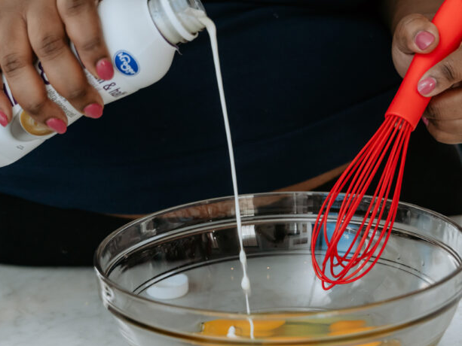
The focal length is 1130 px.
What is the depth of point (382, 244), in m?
0.777
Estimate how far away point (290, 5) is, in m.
0.977
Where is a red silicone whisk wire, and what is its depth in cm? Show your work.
Position in the image: (376, 212)
Endpoints: (327, 287), (399, 118)
Span in the image = √((399 − 327)² + (287 − 118)²) = 184 px
Actual span ≈ 12.8 cm
Depth = focal length × actual span ÷ span in the image = 1130 × 12.8 ÷ 184 = 78.6 cm
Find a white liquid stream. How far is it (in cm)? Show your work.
Position in the image: (232, 162)
Endpoints: (206, 16), (253, 338)
Span in the image = √((253 − 206)² + (338 − 16)²) = 325 px
Actual span ≈ 20.7 cm
Depth = focal length × actual span ÷ span in the image = 1130 × 20.7 ÷ 325 = 72.0 cm
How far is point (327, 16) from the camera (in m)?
0.983
